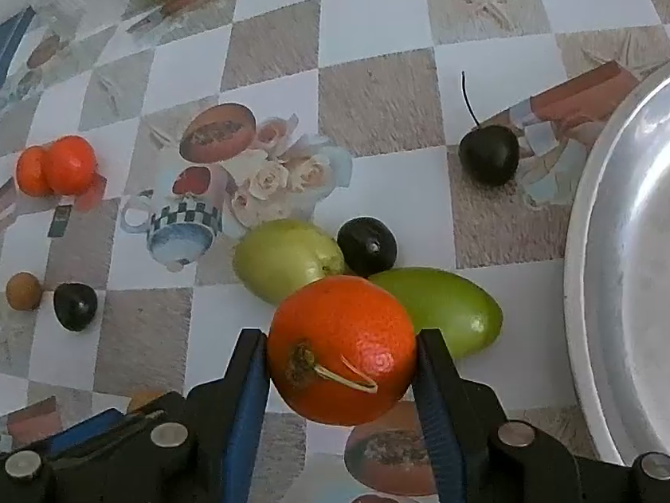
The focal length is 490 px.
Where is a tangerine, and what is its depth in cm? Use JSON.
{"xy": [339, 340], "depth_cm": 10.3}
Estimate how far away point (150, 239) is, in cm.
26.7
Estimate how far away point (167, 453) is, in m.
0.071
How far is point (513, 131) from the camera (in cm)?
21.7
